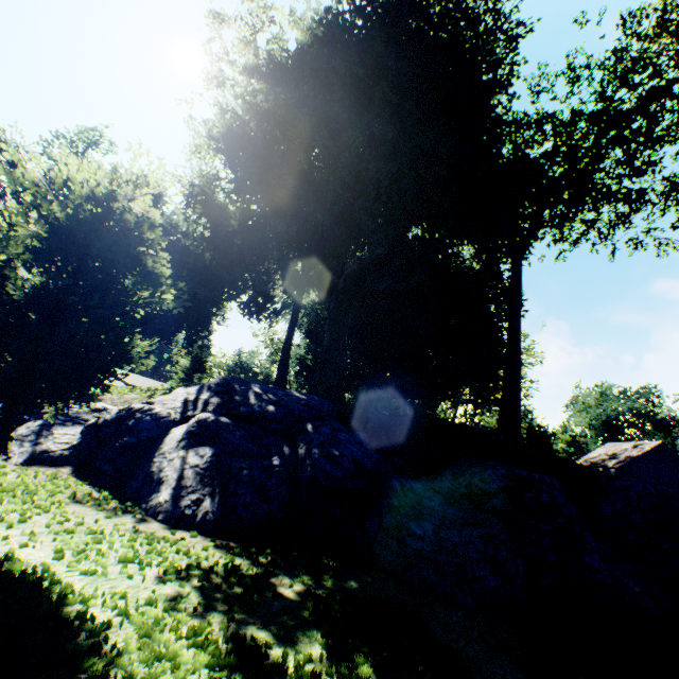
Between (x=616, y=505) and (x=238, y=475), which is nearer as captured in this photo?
(x=238, y=475)

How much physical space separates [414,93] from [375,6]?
4.68 m

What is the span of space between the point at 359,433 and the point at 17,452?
754 cm

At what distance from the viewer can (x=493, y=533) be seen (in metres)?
6.18

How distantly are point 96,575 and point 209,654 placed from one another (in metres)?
1.73

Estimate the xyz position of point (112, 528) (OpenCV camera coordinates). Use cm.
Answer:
(-326, 273, 489)

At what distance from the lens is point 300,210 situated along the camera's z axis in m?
28.8

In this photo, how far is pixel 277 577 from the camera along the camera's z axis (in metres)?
4.52

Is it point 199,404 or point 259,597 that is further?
point 199,404

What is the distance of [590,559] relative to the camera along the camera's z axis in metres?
7.11

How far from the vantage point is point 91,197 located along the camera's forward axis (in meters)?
4.57

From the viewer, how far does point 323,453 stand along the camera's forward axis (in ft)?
23.5

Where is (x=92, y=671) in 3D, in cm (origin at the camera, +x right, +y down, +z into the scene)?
(-169, 227, 232)

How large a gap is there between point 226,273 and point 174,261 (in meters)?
8.31

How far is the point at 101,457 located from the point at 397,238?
21074 millimetres

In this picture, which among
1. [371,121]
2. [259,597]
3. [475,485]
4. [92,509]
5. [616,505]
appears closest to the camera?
[259,597]

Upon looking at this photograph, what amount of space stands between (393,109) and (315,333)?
27.2 metres

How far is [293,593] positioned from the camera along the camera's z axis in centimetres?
417

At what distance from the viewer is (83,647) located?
2443 millimetres

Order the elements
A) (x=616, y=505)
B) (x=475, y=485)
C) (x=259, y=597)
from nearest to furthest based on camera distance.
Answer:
(x=259, y=597) < (x=475, y=485) < (x=616, y=505)

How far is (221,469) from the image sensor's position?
255 inches

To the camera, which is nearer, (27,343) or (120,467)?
(27,343)

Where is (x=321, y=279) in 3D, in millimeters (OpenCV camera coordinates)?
(-1453, -4974, 28172)
